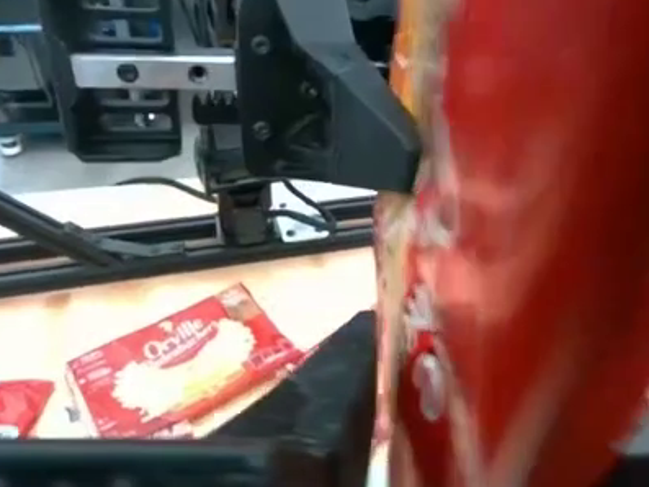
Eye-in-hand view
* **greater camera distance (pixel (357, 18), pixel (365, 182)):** Pixel (357, 18)
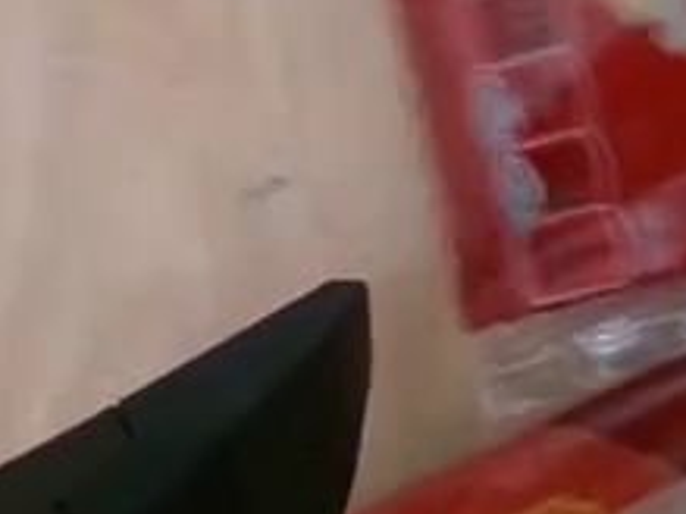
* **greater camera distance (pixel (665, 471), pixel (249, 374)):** Pixel (665, 471)
